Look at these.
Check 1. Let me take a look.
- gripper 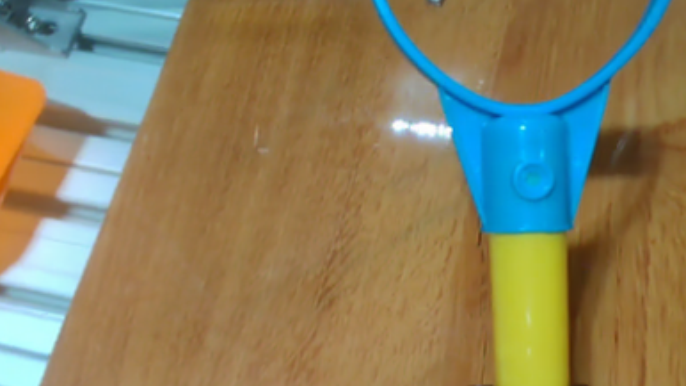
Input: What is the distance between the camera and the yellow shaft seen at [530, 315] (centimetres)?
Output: 15.6 centimetres
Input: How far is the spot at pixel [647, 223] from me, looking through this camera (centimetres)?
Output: 34.8 centimetres
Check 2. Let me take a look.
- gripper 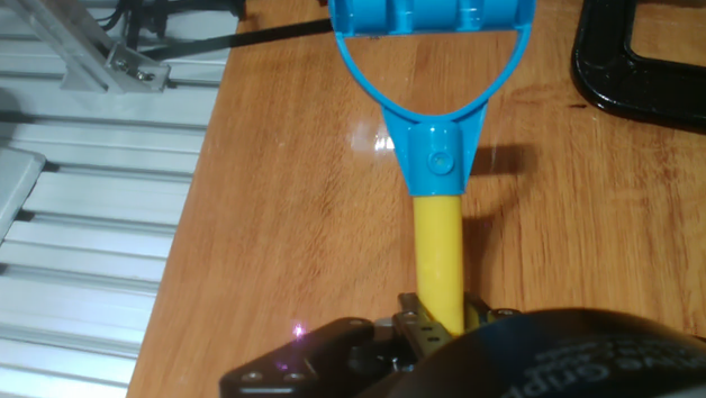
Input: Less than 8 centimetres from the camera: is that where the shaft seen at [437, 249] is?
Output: no
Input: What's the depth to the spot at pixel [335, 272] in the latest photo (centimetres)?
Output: 35.5 centimetres
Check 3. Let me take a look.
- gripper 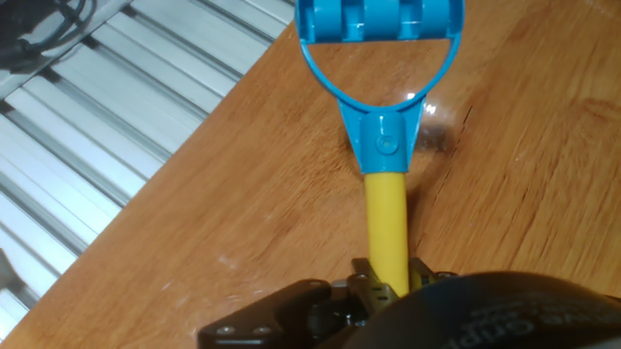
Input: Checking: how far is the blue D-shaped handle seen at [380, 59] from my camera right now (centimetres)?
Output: 37.1 centimetres
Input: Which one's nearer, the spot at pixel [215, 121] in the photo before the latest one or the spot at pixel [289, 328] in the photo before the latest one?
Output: the spot at pixel [289, 328] in the photo before the latest one
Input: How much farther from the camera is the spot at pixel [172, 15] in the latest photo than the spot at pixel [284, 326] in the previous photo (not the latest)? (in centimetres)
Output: 5.5 centimetres
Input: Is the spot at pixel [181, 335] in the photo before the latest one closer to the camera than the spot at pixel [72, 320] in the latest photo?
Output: no
